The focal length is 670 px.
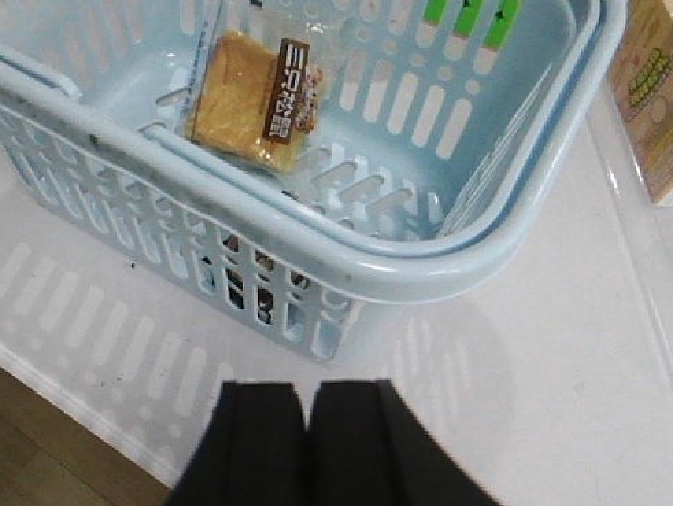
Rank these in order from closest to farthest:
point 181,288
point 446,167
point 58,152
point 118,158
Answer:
1. point 118,158
2. point 58,152
3. point 181,288
4. point 446,167

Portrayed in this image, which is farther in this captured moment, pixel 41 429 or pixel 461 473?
pixel 41 429

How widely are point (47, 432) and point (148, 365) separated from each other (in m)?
0.810

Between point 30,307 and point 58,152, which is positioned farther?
point 30,307

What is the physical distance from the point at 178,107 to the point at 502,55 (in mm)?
232

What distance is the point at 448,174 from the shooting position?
0.469m

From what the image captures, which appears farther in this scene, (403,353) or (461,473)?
(403,353)

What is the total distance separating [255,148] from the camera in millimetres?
430

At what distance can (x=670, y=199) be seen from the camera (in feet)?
1.626

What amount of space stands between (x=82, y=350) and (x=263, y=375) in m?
0.108

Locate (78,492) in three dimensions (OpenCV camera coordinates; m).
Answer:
(-0.405, 0.376, 1.046)

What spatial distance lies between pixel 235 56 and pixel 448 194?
6.73 inches

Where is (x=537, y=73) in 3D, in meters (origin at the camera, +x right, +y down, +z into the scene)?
(0.105, -0.094, 0.362)

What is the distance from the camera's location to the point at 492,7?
372 mm

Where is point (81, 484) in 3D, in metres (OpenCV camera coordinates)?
(-0.403, 0.366, 1.052)

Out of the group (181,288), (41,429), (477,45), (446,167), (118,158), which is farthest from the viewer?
(41,429)

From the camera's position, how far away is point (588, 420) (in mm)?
418

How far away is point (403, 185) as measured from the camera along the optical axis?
1.572 feet

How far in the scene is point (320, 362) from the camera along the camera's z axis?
39.9 centimetres

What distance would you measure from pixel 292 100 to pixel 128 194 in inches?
5.34

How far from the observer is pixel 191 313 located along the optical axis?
1.360ft

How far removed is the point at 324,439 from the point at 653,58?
0.489 meters

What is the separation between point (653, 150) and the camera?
1.638 ft
